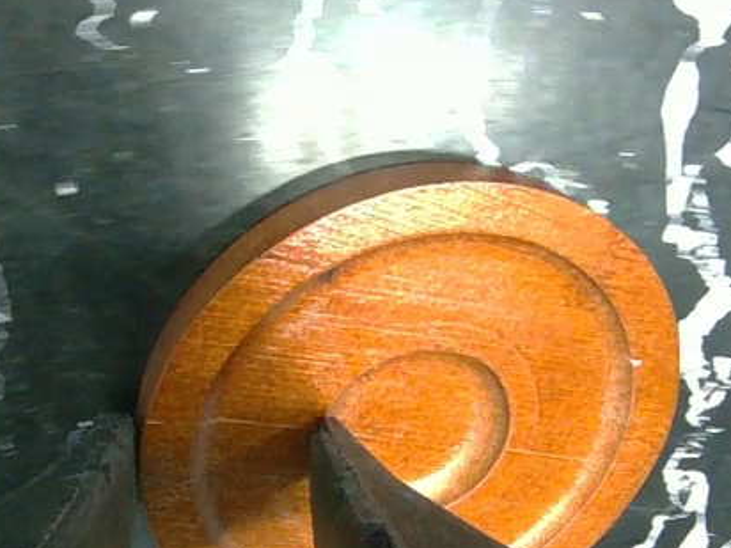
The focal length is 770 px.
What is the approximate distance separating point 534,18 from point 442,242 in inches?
1.54

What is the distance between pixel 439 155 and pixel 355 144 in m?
0.016

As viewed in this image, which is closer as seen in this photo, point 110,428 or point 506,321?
point 110,428

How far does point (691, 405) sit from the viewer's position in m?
0.186

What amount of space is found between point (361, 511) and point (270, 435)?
0.051m

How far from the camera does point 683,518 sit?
203 mm

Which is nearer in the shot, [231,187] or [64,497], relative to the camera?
[64,497]

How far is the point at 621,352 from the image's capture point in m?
0.157

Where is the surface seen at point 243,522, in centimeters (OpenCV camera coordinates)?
(-2.4, 4.9, 14.8)

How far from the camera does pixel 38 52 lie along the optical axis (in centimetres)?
11.2

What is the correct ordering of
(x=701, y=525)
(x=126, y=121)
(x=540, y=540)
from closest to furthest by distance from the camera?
(x=126, y=121) → (x=540, y=540) → (x=701, y=525)

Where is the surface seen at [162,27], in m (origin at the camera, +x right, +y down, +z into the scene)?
(-0.031, -0.038, 0.116)

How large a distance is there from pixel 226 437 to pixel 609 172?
86mm

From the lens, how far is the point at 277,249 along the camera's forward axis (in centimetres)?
12.8

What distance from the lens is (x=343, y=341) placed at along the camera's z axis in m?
0.139

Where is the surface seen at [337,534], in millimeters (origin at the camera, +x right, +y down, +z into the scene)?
(-4, 36, 103)

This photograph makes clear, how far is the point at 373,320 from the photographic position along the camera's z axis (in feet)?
0.458

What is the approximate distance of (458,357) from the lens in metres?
0.149

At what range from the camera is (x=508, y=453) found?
0.160 m

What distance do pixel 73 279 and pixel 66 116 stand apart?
0.028 meters

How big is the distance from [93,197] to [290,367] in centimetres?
4.6

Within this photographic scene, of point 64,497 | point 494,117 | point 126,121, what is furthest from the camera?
point 494,117

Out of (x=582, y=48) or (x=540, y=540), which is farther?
(x=540, y=540)
